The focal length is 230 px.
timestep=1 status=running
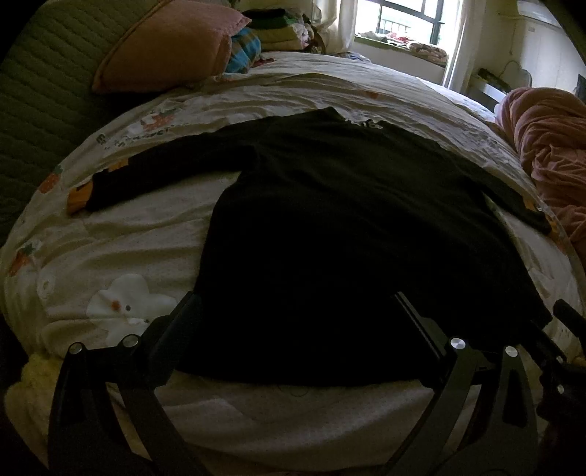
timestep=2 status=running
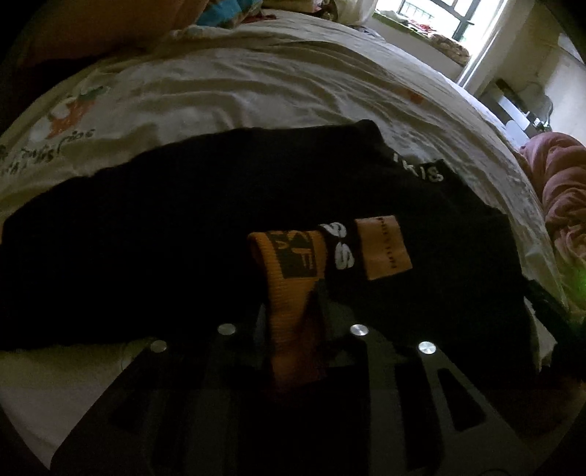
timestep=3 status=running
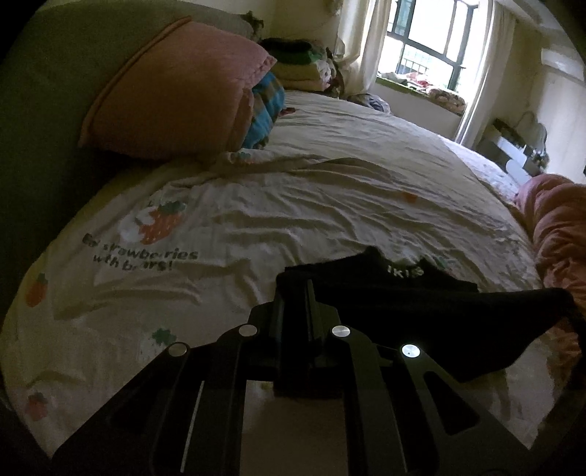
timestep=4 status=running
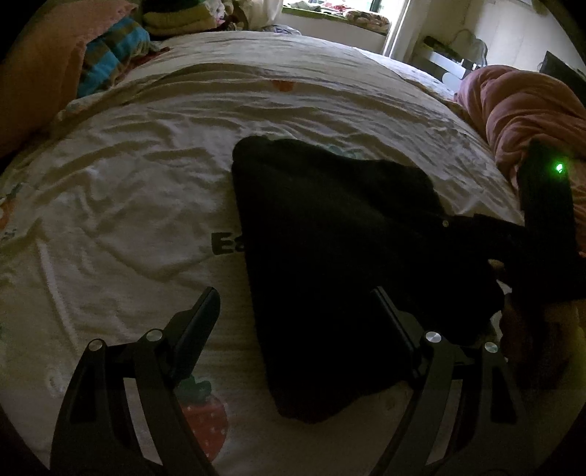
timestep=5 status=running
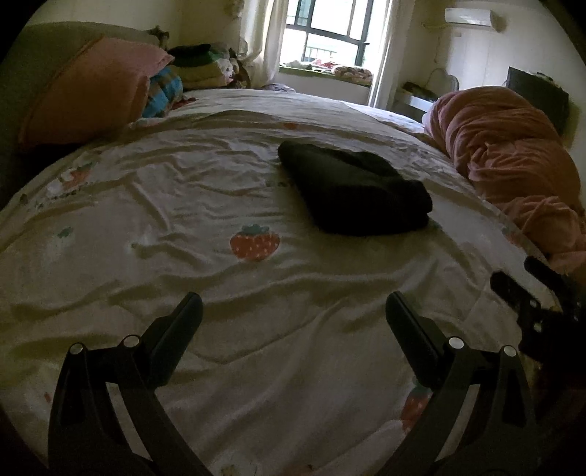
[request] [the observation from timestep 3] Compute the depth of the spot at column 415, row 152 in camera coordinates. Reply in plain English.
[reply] The spot at column 415, row 152 appears at a camera distance of 33.9 inches.
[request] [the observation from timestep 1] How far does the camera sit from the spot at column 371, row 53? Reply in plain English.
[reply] Along the camera's viewing axis, the spot at column 371, row 53 is 73.4 inches out.
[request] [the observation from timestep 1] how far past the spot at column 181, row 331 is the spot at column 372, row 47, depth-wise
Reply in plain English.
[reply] Compared with the spot at column 181, row 331, the spot at column 372, row 47 is farther from the lens by 68.1 inches.
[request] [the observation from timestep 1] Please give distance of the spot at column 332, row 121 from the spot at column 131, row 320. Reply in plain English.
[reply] Taking depth into account, the spot at column 332, row 121 and the spot at column 131, row 320 are 17.3 inches apart.
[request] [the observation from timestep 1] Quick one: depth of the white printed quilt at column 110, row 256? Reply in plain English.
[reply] The range from the camera to the white printed quilt at column 110, row 256 is 6.9 inches.
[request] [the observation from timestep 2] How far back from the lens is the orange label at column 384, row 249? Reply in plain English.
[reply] The orange label at column 384, row 249 sits 6.0 inches from the camera.
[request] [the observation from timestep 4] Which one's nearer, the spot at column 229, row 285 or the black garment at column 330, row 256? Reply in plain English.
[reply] In the depth comparison of the spot at column 229, row 285 and the black garment at column 330, row 256, the closer one is the black garment at column 330, row 256.
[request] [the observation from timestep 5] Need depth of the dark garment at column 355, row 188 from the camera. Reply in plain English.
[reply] The camera depth at the dark garment at column 355, row 188 is 10.5 inches.
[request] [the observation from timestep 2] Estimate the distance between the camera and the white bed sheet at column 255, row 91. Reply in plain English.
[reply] From the lens, the white bed sheet at column 255, row 91 is about 8.8 inches away.
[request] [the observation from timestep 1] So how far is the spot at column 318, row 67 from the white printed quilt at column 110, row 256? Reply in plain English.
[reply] Measured point to point, the spot at column 318, row 67 and the white printed quilt at column 110, row 256 are 45.1 inches apart.
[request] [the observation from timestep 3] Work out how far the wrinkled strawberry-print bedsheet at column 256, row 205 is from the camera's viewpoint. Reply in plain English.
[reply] Along the camera's viewing axis, the wrinkled strawberry-print bedsheet at column 256, row 205 is 17.0 inches out.
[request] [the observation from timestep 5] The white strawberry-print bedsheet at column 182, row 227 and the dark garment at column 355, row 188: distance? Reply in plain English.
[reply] The 3D distance between the white strawberry-print bedsheet at column 182, row 227 and the dark garment at column 355, row 188 comes to 8.5 inches.
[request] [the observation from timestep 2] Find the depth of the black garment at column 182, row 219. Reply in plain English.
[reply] The photo places the black garment at column 182, row 219 at a depth of 4.9 inches.
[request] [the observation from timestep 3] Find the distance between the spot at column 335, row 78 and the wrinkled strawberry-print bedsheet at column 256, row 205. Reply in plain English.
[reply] The actual distance between the spot at column 335, row 78 and the wrinkled strawberry-print bedsheet at column 256, row 205 is close to 68.7 inches.
